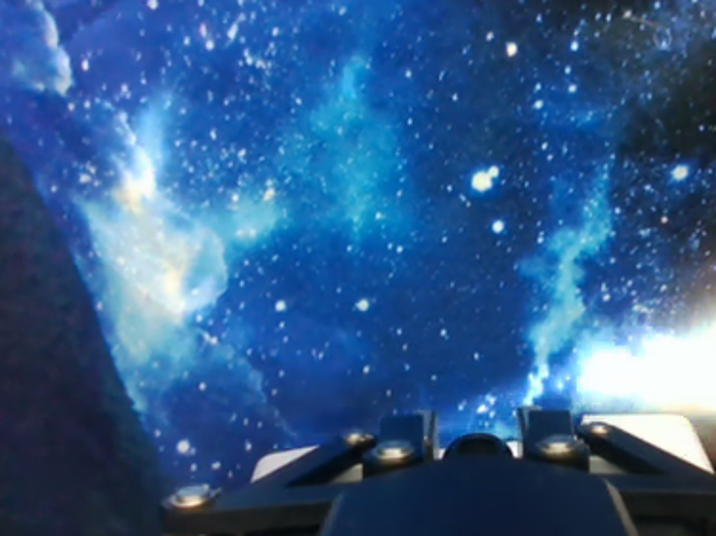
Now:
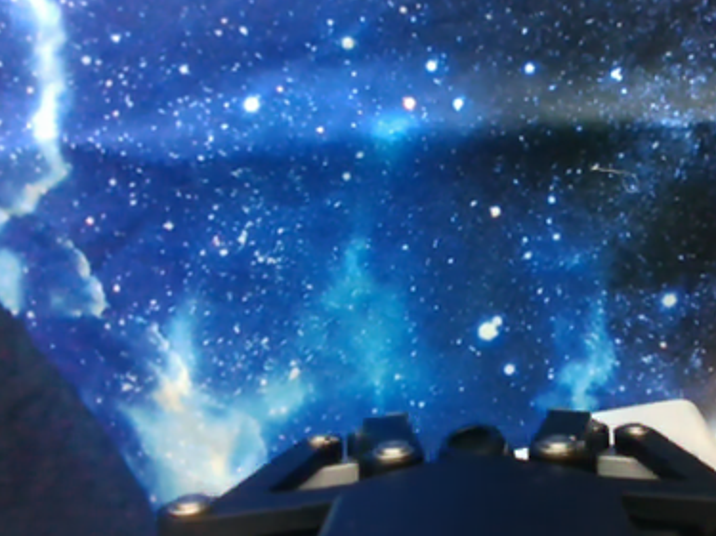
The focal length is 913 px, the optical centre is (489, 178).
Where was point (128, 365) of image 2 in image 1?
[89, 154]
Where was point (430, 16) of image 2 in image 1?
out of view
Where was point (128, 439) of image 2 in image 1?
[80, 236]
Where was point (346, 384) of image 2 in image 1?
[323, 215]
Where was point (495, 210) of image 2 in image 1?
[512, 48]
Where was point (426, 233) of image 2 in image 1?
[433, 62]
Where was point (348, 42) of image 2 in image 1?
out of view
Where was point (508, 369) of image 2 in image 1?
[497, 226]
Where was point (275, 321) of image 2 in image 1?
[256, 133]
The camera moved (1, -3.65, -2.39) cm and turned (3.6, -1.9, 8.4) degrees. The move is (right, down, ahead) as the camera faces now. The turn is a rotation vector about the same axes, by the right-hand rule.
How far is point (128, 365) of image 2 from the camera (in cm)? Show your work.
In image 1: (89, 154)
Lens distortion: small
Corrected for the turn = (89, 154) rotated by (-3.6, 1.9, -8.4) degrees = (129, 267)
Disparity in y = 267 - 365 = -98 px
Pixels from centre = 267 - 178 = 89 px
Depth = (focal length * move down - pixels from centre * move ahead) / disparity = (913 * (-3.65) - 89 * (-2.39)) / (-98) = (-3332.45 - (-212.71)) / (-98) = -3119.74 / (-98) = 31.8 cm
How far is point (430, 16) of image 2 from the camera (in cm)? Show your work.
In image 1: out of view, so can't triangulate
Depth ~ 29.7 cm
